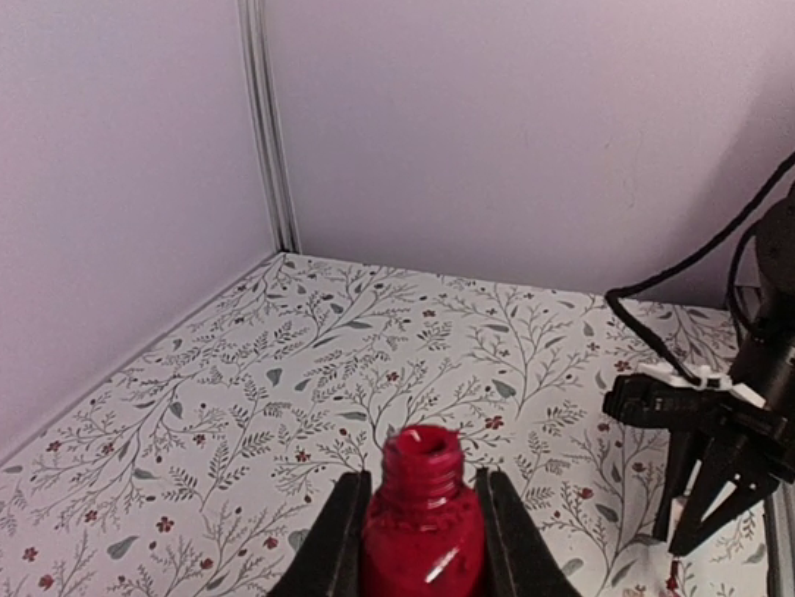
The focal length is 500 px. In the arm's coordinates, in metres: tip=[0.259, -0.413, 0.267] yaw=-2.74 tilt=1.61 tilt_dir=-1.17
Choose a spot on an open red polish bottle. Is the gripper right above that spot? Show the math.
Open red polish bottle: at (423, 527)
Spot straight below the gripper: below the picture
Error right in the picture ~ 0.002 m
Error up in the picture ~ -0.021 m, after correcting for the viewing angle (in raw pixels, the point is above the landing spot)
Picture right, in the arm's axes = (cos(yaw), sin(yaw)) = (cos(-2.74), sin(-2.74)) = (-0.920, -0.391)
Picture up, in the arm's axes = (-sin(yaw), cos(yaw)) = (0.391, -0.920)
Move = error right * picture right + error up * picture up = 0.002 * (-0.920, -0.391) + (-0.021) * (0.391, -0.920) = (-0.010, 0.019) m
New position = tip + move = (0.259, -0.413) + (-0.010, 0.019) = (0.249, -0.394) m
Distance to move = sqrt((-0.010)**2 + 0.019**2) = 0.021 m
Lined up (within 0.02 m)? 0.021 >= 0.02, so no
